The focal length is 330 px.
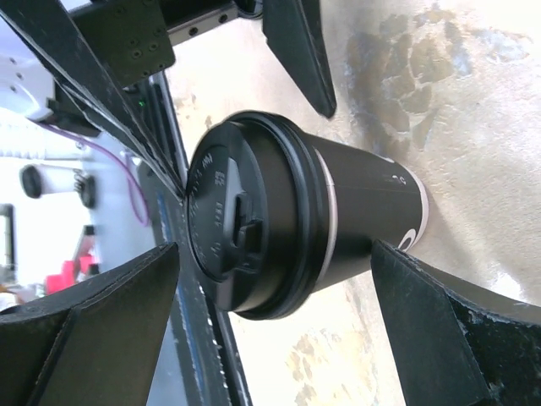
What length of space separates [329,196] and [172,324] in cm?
42.5

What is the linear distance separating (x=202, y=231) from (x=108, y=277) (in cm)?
5.4

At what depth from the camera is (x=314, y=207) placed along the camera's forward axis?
0.118 metres

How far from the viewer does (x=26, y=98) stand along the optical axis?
1.317 feet

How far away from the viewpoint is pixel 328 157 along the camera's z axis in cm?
13.6

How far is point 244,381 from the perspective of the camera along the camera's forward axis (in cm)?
34.8

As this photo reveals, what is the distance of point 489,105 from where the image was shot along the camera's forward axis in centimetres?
16.6

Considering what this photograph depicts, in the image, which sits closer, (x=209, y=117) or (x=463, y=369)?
(x=463, y=369)

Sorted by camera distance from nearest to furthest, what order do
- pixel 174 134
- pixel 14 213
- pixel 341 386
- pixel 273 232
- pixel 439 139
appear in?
pixel 273 232
pixel 439 139
pixel 341 386
pixel 174 134
pixel 14 213

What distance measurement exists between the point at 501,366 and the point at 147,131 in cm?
14.6

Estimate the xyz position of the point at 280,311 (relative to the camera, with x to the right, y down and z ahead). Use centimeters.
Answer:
(0.1, 4.0, 12.8)

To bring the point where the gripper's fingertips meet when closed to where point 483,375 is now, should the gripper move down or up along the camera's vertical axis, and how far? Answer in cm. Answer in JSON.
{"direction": "down", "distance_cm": 1.7}

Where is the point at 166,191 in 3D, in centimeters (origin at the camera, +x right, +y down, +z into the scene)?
(-16.4, -2.4, 48.9)

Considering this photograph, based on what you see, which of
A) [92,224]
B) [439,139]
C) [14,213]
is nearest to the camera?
[439,139]

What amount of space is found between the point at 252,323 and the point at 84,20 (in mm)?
279

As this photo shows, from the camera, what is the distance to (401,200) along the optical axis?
0.163 metres

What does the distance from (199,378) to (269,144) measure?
0.386 metres

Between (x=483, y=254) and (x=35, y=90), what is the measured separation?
497 millimetres

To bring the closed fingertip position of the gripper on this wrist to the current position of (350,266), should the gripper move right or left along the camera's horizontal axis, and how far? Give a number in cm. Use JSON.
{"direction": "right", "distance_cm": 3.2}

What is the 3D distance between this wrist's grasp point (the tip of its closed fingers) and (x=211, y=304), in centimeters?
28.7

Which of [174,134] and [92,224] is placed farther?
[92,224]

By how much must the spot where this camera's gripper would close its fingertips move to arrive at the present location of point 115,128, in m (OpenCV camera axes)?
(-0.079, -0.057, 0.014)

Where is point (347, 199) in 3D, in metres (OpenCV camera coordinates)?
(0.028, -0.004, 0.132)

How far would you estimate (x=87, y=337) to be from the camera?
0.078 metres

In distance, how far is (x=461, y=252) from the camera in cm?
17.7

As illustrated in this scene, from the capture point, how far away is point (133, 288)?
0.337 ft

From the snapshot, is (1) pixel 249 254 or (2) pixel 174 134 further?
(2) pixel 174 134
